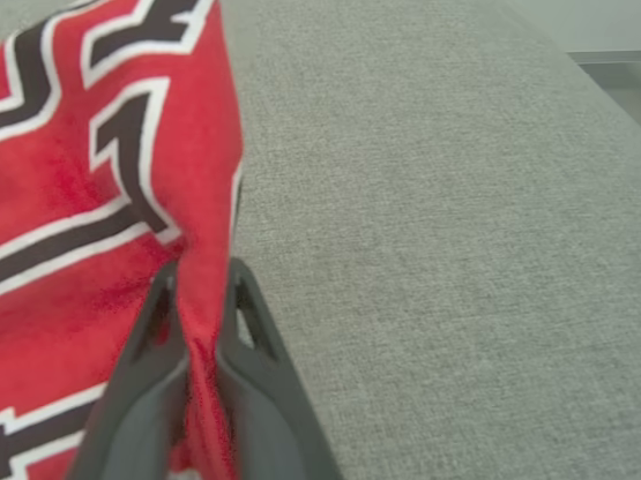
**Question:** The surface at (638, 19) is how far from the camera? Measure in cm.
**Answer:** 91.3 centimeters.

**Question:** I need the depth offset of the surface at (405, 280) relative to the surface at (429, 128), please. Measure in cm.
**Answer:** -5.4 centimeters.

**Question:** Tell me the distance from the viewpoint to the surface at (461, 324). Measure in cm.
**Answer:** 19.9 centimeters.

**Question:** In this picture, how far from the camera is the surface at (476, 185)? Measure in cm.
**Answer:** 24.2 centimeters.

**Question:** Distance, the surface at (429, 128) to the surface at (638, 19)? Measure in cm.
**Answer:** 81.1 centimeters.

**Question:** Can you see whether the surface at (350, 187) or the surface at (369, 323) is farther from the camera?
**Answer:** The surface at (350, 187).

